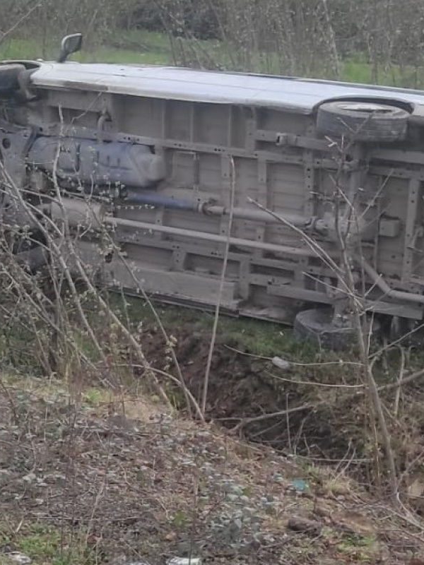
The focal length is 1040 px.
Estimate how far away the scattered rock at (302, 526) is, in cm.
472.7
